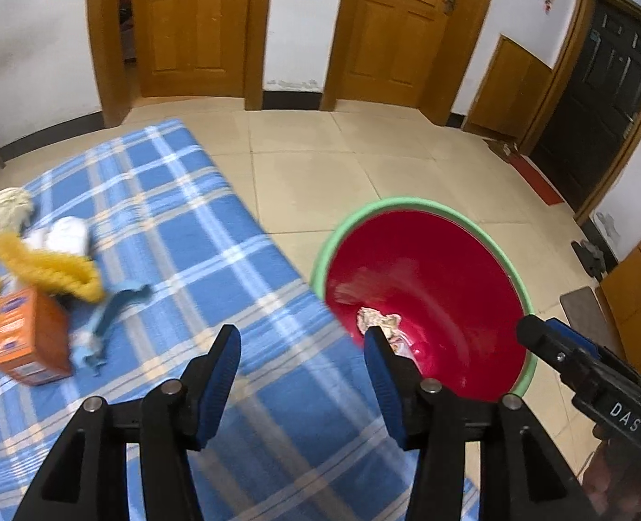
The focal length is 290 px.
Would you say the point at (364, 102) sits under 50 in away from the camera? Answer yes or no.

No

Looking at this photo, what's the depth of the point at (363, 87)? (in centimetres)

171.0 cm

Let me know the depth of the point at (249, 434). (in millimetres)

130 mm

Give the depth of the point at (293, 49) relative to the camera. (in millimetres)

1227 mm

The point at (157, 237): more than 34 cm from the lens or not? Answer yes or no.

No

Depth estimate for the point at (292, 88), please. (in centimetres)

143.2 cm

